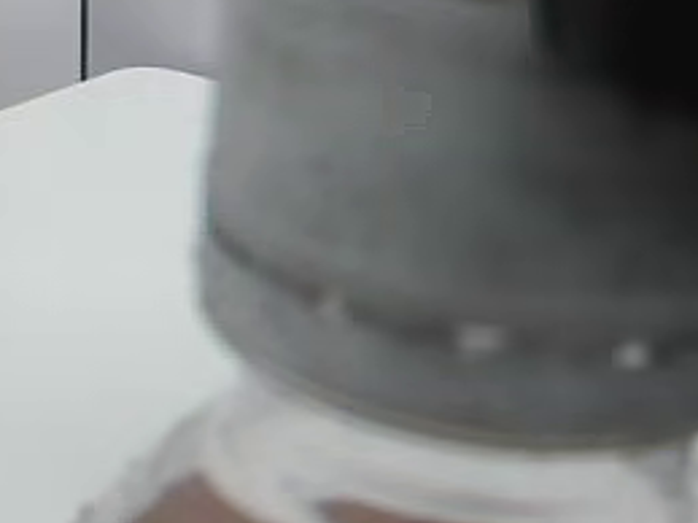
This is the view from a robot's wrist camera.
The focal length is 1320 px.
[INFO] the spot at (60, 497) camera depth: 32 centimeters.
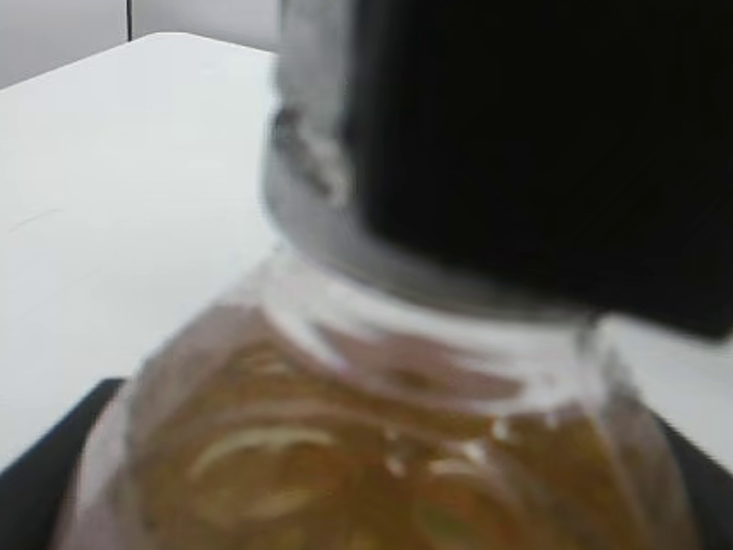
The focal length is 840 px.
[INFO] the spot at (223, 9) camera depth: 61 centimeters.
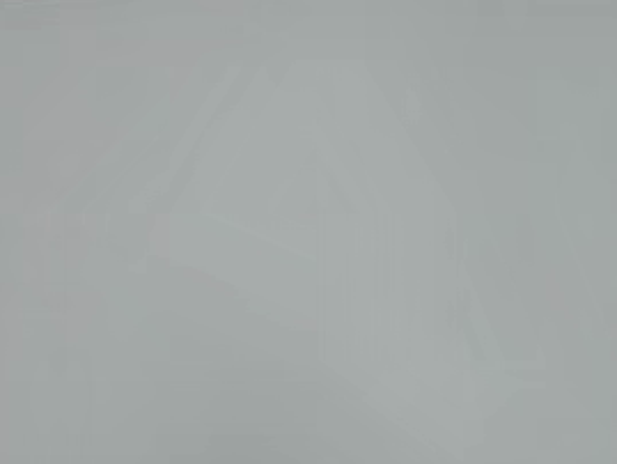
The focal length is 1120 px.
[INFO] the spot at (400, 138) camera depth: 58 centimeters.
